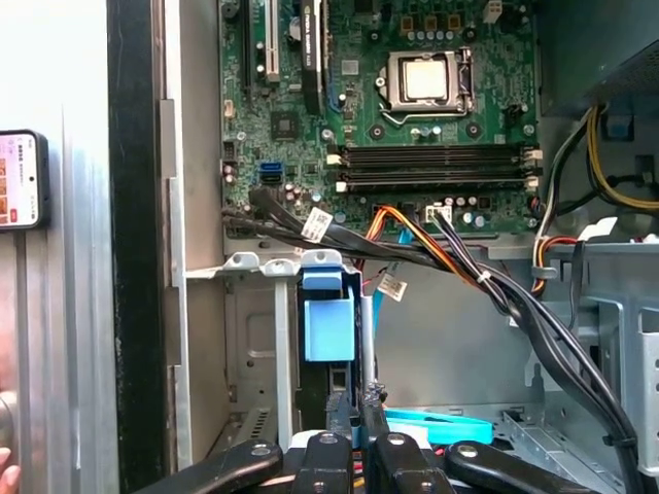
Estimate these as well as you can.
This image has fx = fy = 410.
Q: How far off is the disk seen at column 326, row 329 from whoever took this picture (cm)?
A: Approximately 17.3 cm.
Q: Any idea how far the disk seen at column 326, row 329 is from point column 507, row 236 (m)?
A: About 0.212 m.
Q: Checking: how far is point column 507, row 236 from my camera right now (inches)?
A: It's 12.7 in away.
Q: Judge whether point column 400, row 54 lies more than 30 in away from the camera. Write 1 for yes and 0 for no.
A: 0
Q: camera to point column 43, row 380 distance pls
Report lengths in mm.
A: 330 mm from the camera.
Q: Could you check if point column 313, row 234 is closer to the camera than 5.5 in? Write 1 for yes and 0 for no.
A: 0
